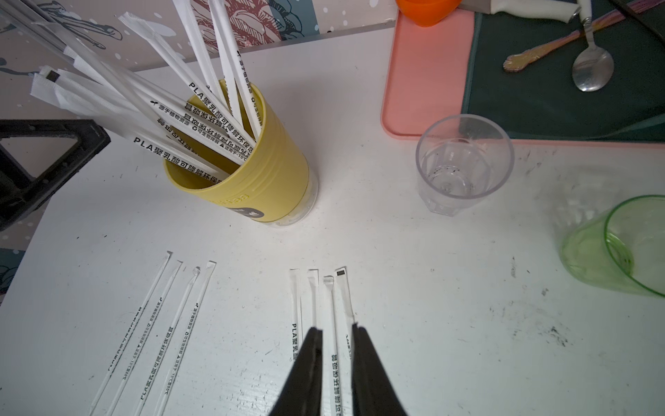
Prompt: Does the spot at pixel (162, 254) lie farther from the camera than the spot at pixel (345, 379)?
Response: yes

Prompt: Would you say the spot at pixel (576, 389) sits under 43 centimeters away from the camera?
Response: yes

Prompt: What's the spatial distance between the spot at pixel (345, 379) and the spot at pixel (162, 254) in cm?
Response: 34.5

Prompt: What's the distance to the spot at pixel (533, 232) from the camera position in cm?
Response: 26.4

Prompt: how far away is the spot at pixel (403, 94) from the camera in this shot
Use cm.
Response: 35.8

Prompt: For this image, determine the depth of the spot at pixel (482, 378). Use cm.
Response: 23.8

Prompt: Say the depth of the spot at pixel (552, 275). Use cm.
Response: 24.8

